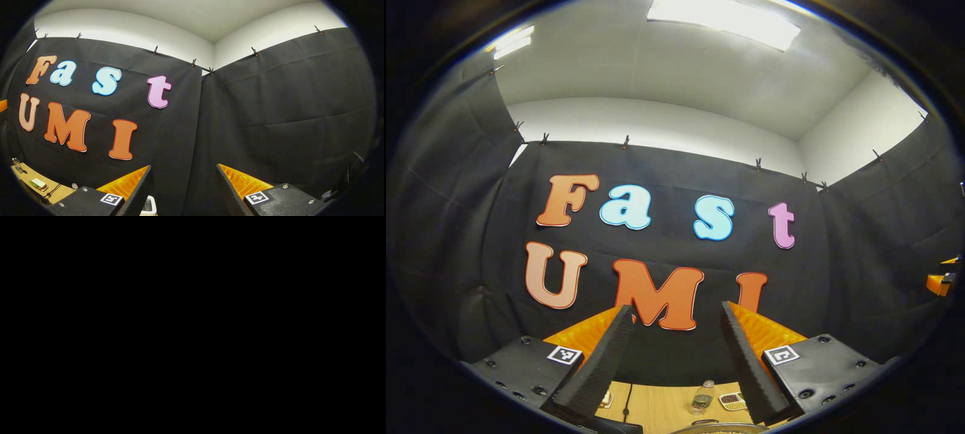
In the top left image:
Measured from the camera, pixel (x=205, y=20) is 6 ft away.
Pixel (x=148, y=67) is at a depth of 3 ft.
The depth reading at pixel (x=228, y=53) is 7 ft.
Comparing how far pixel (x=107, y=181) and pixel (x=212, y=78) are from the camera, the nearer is pixel (x=107, y=181).
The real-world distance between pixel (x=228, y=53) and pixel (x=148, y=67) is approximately 5 ft.
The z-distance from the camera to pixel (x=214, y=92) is 4 ft.
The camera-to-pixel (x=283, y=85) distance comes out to 2 ft.
